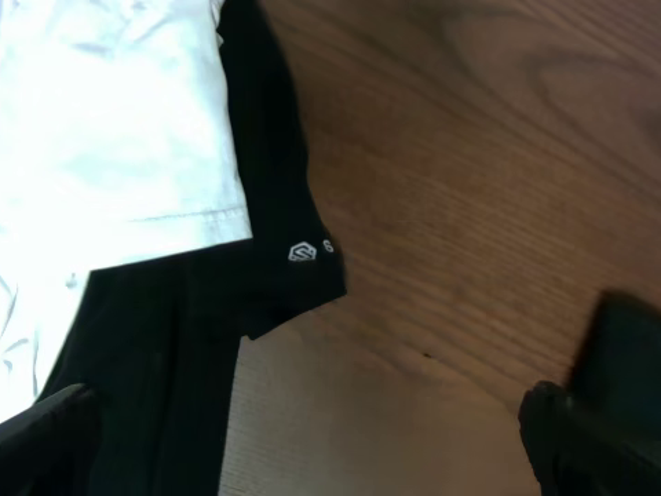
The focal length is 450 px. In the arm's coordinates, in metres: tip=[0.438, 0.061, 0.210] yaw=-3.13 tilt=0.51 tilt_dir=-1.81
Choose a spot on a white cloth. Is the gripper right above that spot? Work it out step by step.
White cloth: at (54, 177)
Spot straight below the gripper: (269, 314)
Offset right in the image ≈ -0.131 m
Offset up in the image ≈ 0.083 m
Image right, in the arm's axes = (cos(yaw), sin(yaw)) = (cos(-3.13), sin(-3.13)) = (-1.000, -0.012)
Image up, in the arm's axes = (-sin(yaw), cos(yaw)) = (0.012, -1.000)
Move = offset right × image right + offset up × image up = -0.131 × (-1.000, -0.012) + 0.083 × (0.012, -1.000) = (0.132, -0.081) m
New position = tip + move = (0.438, 0.061) + (0.132, -0.081) = (0.570, -0.020) m
Distance to move = √(0.132² + (-0.081)²) = 0.155 m
Lined up (within 0.02 m)? 0.155 ≥ 0.02, so no
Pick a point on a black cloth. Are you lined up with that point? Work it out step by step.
Black cloth: at (170, 309)
Spot straight below the gripper: (269, 314)
Offset right in the image ≈ -0.063 m
Offset up in the image ≈ 0.002 m
Image right, in the arm's axes = (cos(yaw), sin(yaw)) = (cos(-3.13), sin(-3.13)) = (-1.000, -0.012)
Image up, in the arm's axes = (-sin(yaw), cos(yaw)) = (0.012, -1.000)
Move = offset right × image right + offset up × image up = -0.063 × (-1.000, -0.012) + 0.002 × (0.012, -1.000) = (0.063, -0.001) m
New position = tip + move = (0.438, 0.061) + (0.063, -0.001) = (0.501, 0.060) m
Distance to move = √(0.063² + (-0.001)²) = 0.063 m
Lined up (within 0.02 m)? 0.063 ≥ 0.02, so no
